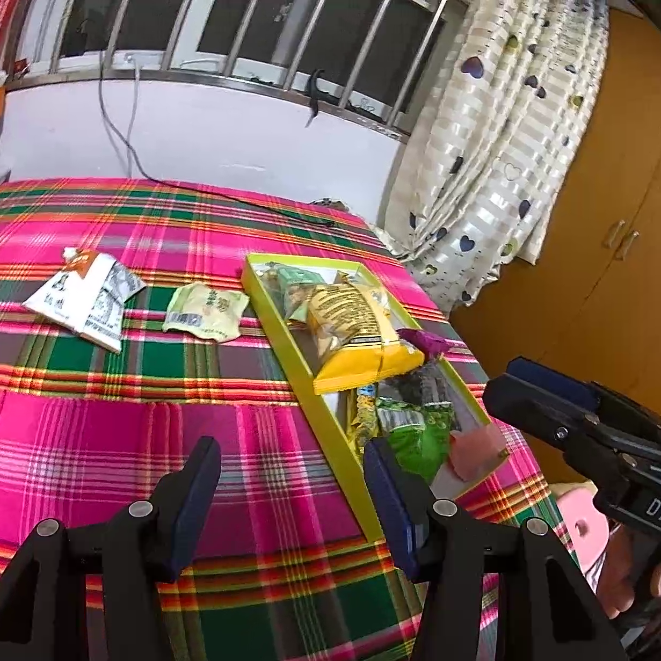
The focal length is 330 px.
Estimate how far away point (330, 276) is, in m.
0.370
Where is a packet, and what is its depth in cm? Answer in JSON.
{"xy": [209, 313], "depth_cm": 26.3}
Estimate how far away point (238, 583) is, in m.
0.149
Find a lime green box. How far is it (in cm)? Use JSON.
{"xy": [319, 411], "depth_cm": 22.3}
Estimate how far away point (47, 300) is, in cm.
19.3
